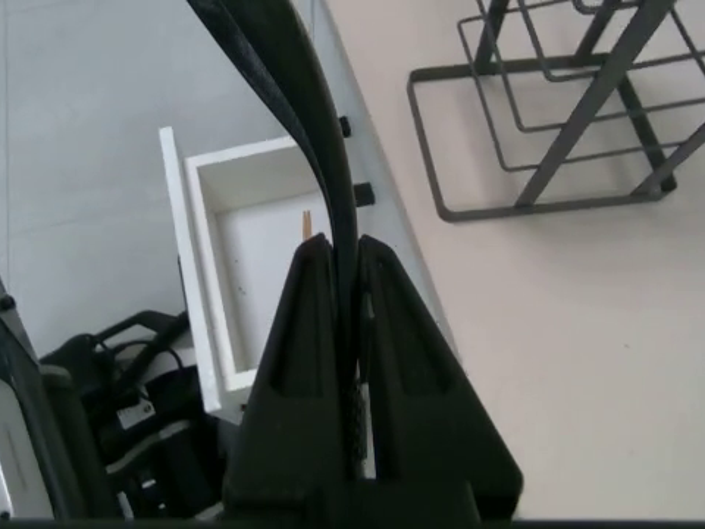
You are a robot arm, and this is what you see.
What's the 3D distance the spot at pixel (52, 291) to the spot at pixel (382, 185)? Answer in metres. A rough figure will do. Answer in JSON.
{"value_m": 1.05}
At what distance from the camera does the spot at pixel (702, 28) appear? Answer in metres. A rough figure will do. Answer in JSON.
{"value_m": 0.38}
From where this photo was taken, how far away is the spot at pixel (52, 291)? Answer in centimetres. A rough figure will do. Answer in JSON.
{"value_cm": 110}
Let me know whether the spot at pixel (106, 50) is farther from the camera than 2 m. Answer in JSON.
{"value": false}
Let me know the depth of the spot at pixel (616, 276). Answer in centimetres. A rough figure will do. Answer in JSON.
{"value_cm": 30}
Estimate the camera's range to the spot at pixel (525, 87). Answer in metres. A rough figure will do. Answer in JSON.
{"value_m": 0.35}
